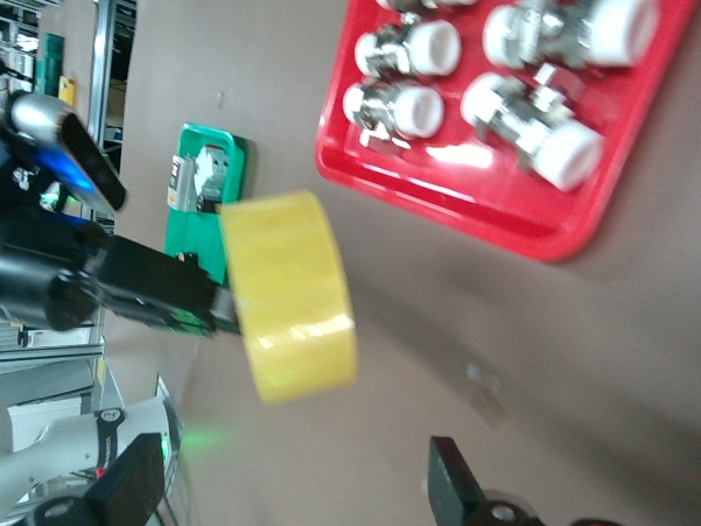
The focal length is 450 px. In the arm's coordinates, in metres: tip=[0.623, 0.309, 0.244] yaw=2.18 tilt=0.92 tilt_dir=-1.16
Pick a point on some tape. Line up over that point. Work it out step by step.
Tape: pixel (287, 279)
Where the gripper would land: (592, 371)
Gap right in the image ≈ -0.053 m
Gap up in the image ≈ 0.064 m
Image right, in the arm's axes = (cos(yaw), sin(yaw)) = (cos(2.18), sin(2.18)) = (-0.572, 0.820)
Image up, in the arm's axes = (-sin(yaw), cos(yaw)) = (-0.820, -0.572)
Move = gap right × image right + gap up × image up = -0.053 × (-0.572, 0.820) + 0.064 × (-0.820, -0.572) = (-0.022, -0.080) m
New position = tip + move = (0.623, 0.309) + (-0.022, -0.080) = (0.601, 0.229) m
Length of the move = √((-0.022)² + (-0.080)²) = 0.083 m
Lined up to begin with (within 0.02 m)? 0.083 ≥ 0.02, so no
